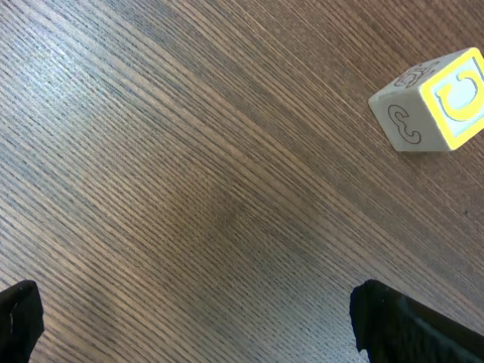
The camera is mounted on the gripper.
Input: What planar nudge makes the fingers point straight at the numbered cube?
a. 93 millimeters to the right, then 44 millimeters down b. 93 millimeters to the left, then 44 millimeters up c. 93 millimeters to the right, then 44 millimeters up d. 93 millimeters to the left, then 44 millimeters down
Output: c
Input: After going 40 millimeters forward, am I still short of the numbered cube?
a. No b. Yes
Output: b
